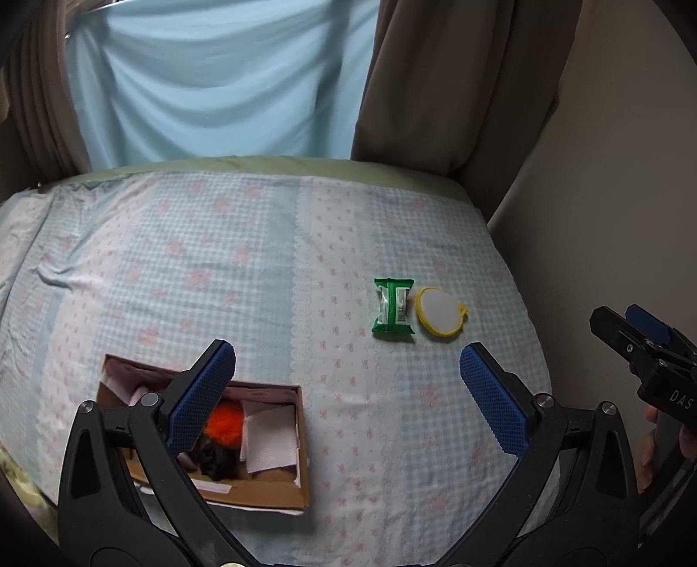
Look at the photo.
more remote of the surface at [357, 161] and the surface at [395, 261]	surface at [357, 161]
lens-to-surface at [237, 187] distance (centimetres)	64.7
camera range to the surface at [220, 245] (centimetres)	54.1
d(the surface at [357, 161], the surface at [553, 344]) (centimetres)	85.0
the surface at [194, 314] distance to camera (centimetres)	44.3
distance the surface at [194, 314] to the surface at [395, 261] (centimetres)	43.3
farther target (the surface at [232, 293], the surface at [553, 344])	surface at [553, 344]
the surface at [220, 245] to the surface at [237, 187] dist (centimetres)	19.5
